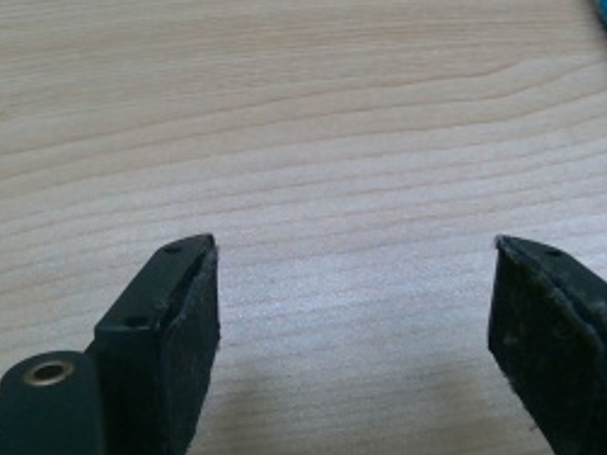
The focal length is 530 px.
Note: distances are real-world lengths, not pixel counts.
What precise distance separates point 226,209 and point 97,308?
0.041 metres

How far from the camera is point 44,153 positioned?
6.01 inches

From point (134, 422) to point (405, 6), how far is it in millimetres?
160

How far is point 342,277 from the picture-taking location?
0.129m

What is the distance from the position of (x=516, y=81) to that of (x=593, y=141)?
0.096ft

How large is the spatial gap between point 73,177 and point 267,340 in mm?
74

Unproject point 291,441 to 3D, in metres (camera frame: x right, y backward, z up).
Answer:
(-0.003, -0.110, -0.045)

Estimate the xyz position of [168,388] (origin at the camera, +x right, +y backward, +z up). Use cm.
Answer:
(-1.8, -7.1, -2.2)

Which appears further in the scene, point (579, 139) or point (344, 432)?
point (579, 139)

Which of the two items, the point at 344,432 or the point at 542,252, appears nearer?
the point at 542,252

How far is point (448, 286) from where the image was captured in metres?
0.126

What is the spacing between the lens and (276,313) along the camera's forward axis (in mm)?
125

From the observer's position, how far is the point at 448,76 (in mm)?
162

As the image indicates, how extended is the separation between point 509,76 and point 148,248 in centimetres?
11.8

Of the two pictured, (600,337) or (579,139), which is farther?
(579,139)

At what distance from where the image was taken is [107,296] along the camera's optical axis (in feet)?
0.422

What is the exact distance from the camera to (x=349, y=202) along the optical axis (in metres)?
0.140

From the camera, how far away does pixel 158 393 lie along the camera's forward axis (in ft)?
0.228

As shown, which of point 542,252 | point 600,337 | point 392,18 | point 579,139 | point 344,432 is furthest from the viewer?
point 392,18

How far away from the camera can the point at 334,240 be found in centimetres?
13.4

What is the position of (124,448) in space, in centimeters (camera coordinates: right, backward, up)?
(-2.5, -7.1, -3.0)

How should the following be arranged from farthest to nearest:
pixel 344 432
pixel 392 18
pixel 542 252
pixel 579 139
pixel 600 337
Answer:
pixel 392 18, pixel 579 139, pixel 344 432, pixel 542 252, pixel 600 337
